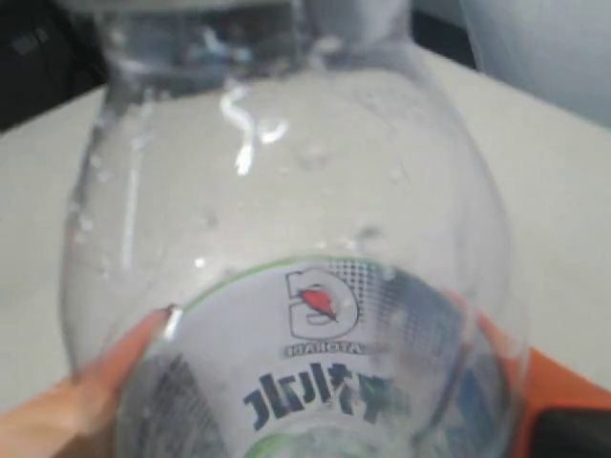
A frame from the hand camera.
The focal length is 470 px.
[request] Could you estimate how far the spot at pixel (x=454, y=111) is from the camera? A rough figure will do. Say it as you would aloud.
[reply] fifty-one centimetres
[request] From the camera's point of view, which is nearer: the spot at pixel (x=19, y=254) or the spot at pixel (x=530, y=56)?
[reply] the spot at pixel (x=19, y=254)
[request] Quick one: depth of the spot at pixel (x=564, y=259)? A rough figure will do. Say it as you would aloud.
[reply] thirty-seven centimetres
